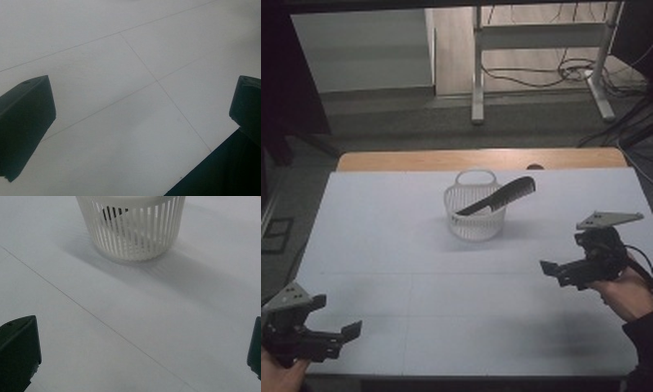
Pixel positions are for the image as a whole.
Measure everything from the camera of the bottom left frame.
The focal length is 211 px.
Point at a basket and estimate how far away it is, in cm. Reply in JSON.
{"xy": [132, 225], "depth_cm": 22.6}
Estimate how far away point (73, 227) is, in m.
0.34
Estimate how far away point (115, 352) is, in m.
0.22
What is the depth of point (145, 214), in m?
0.21
